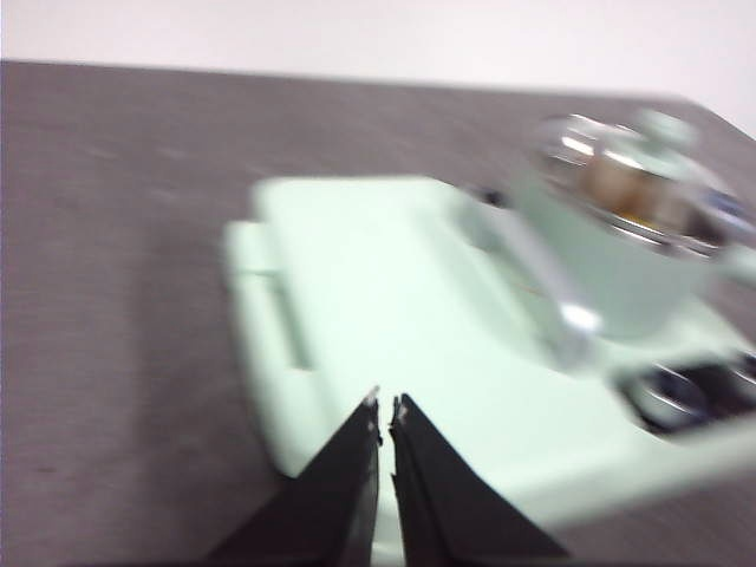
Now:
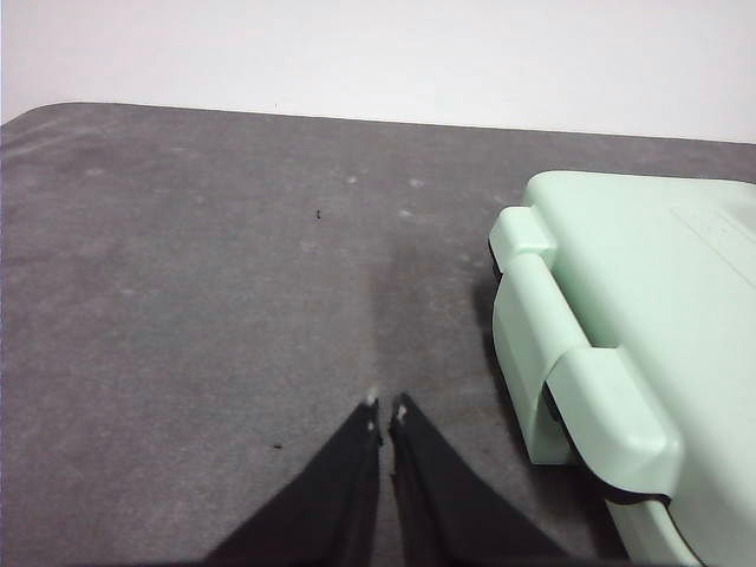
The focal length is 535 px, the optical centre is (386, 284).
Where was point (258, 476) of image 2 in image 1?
[32, 502]
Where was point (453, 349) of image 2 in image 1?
[207, 344]
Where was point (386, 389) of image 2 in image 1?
[144, 398]
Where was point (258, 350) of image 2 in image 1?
[14, 378]
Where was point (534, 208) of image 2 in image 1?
[259, 225]
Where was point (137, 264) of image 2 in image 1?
out of view
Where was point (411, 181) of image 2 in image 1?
[163, 150]
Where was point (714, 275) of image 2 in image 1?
[382, 291]
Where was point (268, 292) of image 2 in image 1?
[17, 310]
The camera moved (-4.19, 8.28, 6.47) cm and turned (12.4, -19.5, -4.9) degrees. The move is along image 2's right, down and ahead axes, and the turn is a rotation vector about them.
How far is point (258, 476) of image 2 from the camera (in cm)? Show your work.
In image 1: (32, 502)
Lens distortion: small
Without the rotation = (32, 502) rotated by (-12.4, 19.5, 4.9) degrees = (211, 581)
Parallax in y = 581 - 476 = 105 px
Pixels from centre = 581 - 284 = 297 px
Depth = (focal length * move down - pixels from centre * move ahead) / parallax = (535 * 8.28 - 297 * 6.47) / 105 = (4429.8 - 1921.59) / 105 = 2508.21 / 105 = 23.9 cm
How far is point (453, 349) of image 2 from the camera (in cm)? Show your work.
In image 1: (207, 344)
Lens distortion: small
Without the rotation = (207, 344) rotated by (-12.4, 19.5, 4.9) degrees = (383, 452)
Parallax in y = 452 - 349 = 103 px
Pixels from centre = 452 - 284 = 168 px
Depth = (focal length * move down - pixels from centre * move ahead) / parallax = (535 * 8.28 - 168 * 6.47) / 103 = (4429.8 - 1086.96) / 103 = 3342.84 / 103 = 32.5 cm
